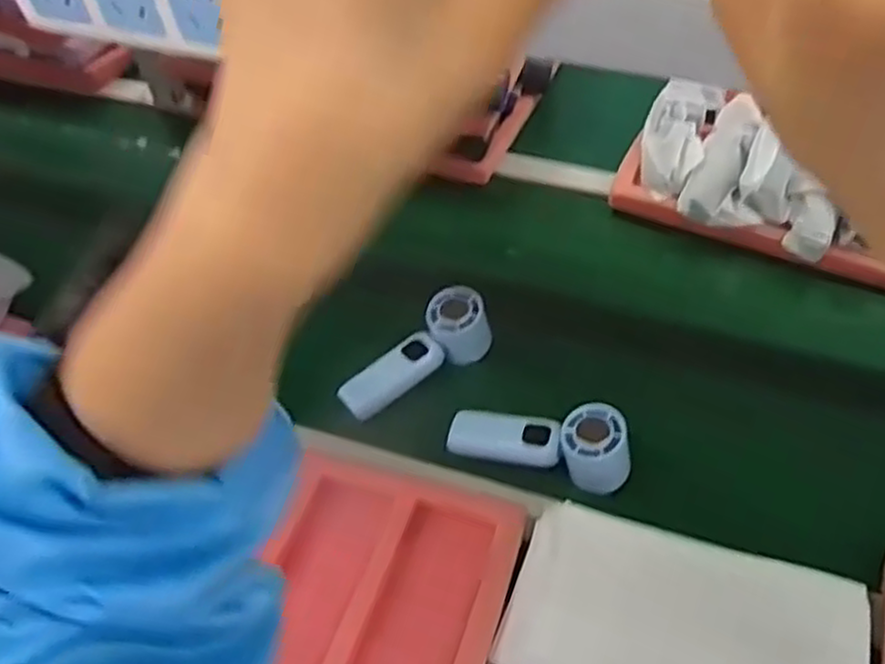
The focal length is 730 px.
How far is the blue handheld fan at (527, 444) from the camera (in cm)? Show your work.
Edge pixels: (455, 414), (631, 466)
Actual size ≈ 15.6 cm
Size in the image = sqrt((631 - 455)^2 + (466 - 414)^2) = 184 px
Depth = focal length * actual size / size in the image = 730 * 15.6 / 184 = 61.9 cm
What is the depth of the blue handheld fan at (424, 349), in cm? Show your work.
Edge pixels: (357, 420), (483, 298)
Actual size ≈ 16.6 cm
Size in the image = sqrt((483 - 357)^2 + (420 - 298)^2) = 175 px
Depth = focal length * actual size / size in the image = 730 * 16.6 / 175 = 69.2 cm
